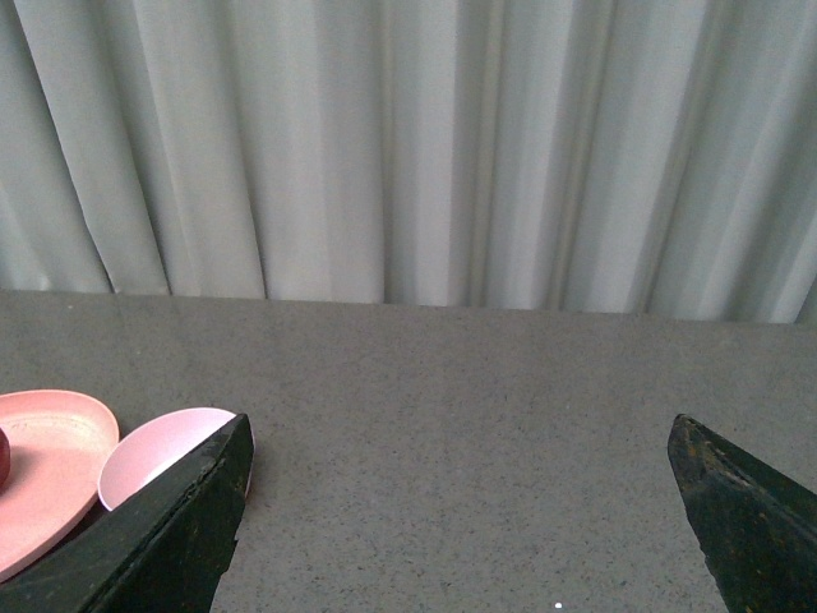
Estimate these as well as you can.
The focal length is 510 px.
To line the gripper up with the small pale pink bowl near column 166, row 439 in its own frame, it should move 22.9 centimetres left and 26.0 centimetres down.
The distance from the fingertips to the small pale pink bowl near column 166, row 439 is 43.5 centimetres.
